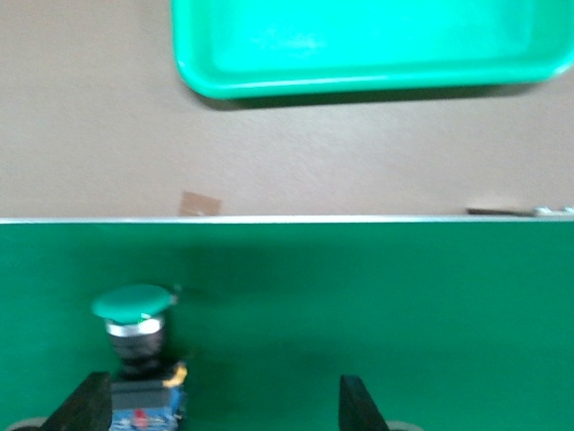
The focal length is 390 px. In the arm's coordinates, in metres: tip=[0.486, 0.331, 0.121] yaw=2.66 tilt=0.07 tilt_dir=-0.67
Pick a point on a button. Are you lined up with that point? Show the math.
Button: at (136, 346)
Going straight down, the gripper lands at: (240, 339)
Gap right in the image ≈ -0.052 m
Gap up in the image ≈ 0.004 m
Image right, in the arm's axes = (cos(yaw), sin(yaw)) = (cos(2.66), sin(2.66)) = (-0.886, 0.463)
Image up, in the arm's axes = (-sin(yaw), cos(yaw)) = (-0.463, -0.886)
Move = gap right × image right + gap up × image up = -0.052 × (-0.886, 0.463) + 0.004 × (-0.463, -0.886) = (0.044, -0.028) m
Goal = tip + move = (0.486, 0.331) + (0.044, -0.028) = (0.530, 0.303) m
Length of the move = √(0.044² + (-0.028)²) = 0.052 m
Lined up (within 0.02 m)? 0.052 ≥ 0.02, so no
